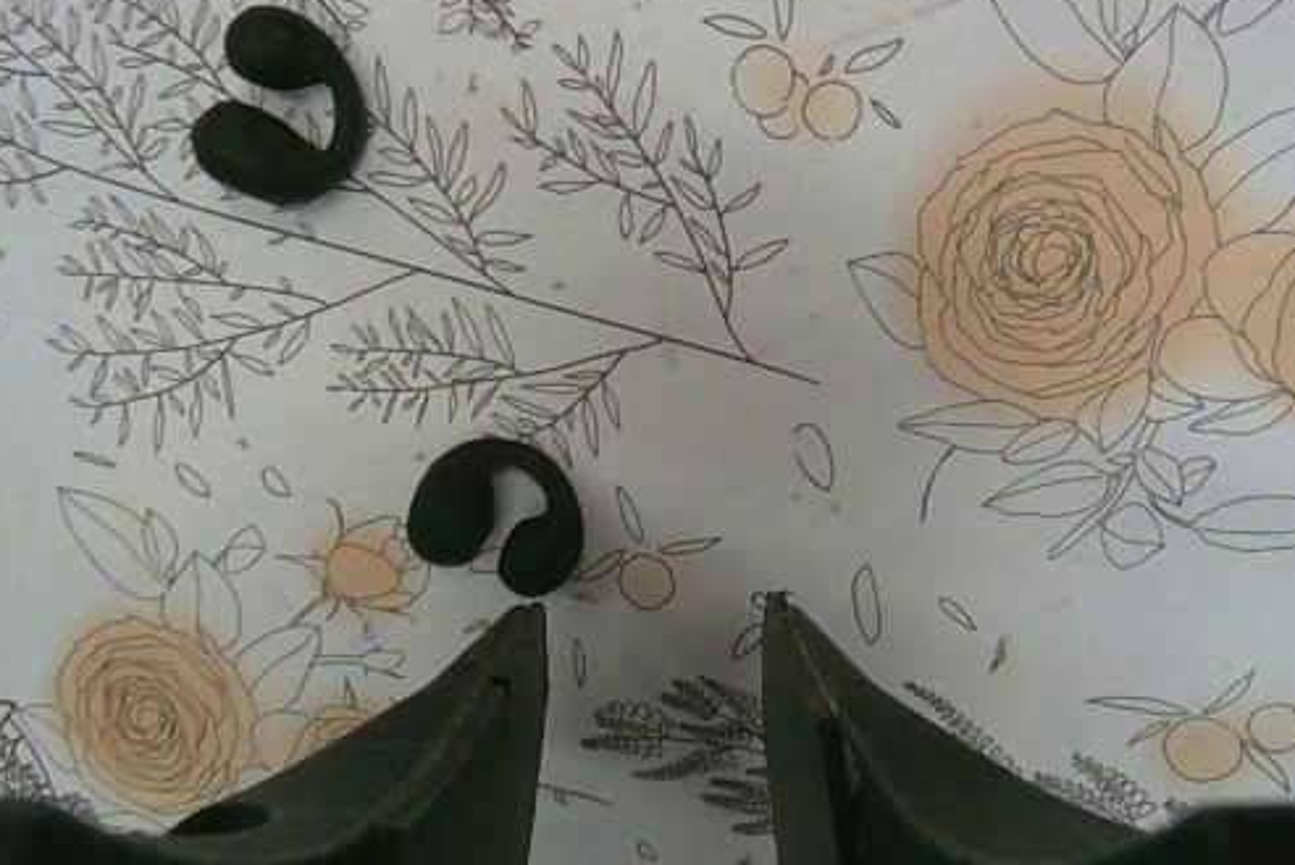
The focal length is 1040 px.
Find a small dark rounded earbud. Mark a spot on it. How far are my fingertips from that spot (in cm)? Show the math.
Where the fingertips would meet: at (653, 631), depth ≈ 14.9 cm
Small dark rounded earbud: at (250, 151), depth ≈ 14.7 cm
Forward = object depth − fingertip depth = 14.7 − 14.9 = -0.2 cm
Right of the fingertips ≈ -5.8 cm
Down from the fingertips ≈ -6.9 cm
Straight-line distance = √(forward² + right² + down²) = √((-0.2)² + (-5.8)² + (-6.9)²) = 9.0 cm
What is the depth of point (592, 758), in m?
0.175
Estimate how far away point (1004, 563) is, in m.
0.156
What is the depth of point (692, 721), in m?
0.171
